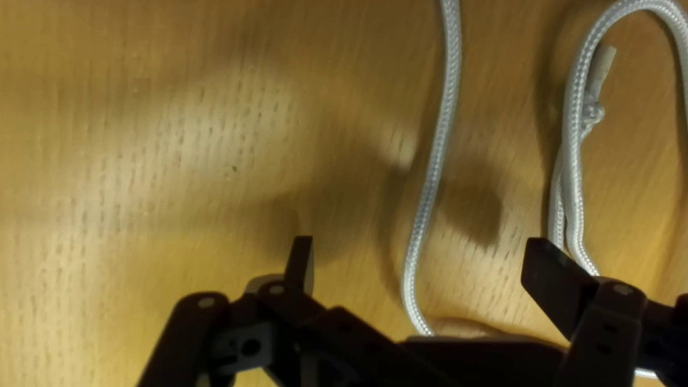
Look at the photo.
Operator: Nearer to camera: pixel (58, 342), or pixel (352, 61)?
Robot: pixel (352, 61)
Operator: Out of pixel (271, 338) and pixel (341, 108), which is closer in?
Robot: pixel (271, 338)
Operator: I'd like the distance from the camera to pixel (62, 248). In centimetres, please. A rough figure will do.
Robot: about 16 cm
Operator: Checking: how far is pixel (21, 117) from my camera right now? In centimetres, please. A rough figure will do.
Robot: about 14 cm
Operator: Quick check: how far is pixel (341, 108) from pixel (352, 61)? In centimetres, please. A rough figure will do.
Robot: about 2 cm
